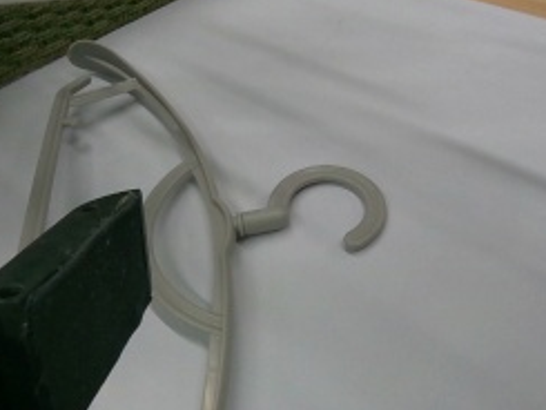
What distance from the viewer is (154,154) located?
1.044ft

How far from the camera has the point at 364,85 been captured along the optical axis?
1.113ft

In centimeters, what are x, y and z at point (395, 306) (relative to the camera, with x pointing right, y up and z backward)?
(5.7, -4.7, -22.3)

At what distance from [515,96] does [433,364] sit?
201 mm

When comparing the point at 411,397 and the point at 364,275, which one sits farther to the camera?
the point at 364,275

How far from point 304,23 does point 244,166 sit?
0.179m

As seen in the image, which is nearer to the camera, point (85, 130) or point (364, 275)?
point (364, 275)

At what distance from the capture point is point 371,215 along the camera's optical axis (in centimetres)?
25.7

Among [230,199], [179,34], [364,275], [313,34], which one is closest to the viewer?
[364,275]

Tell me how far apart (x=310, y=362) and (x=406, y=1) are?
33.8cm

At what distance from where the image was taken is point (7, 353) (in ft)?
0.214

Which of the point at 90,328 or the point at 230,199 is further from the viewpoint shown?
the point at 230,199

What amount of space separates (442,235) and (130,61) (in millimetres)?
291

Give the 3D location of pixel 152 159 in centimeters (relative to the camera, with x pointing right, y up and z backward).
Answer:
(-7.6, 3.0, -31.6)

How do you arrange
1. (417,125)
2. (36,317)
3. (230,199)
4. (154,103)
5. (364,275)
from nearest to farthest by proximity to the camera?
(36,317)
(364,275)
(230,199)
(417,125)
(154,103)

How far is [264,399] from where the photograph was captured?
0.204m

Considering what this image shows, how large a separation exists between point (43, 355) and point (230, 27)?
0.394 m

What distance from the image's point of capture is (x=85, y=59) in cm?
38.6

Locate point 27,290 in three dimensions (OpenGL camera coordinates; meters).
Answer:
(-0.032, -0.011, -0.066)

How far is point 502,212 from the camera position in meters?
0.249

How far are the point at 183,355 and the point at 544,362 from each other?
0.154 meters

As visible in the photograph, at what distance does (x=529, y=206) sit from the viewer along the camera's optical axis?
0.249 metres

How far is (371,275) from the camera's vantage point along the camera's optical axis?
0.773 ft
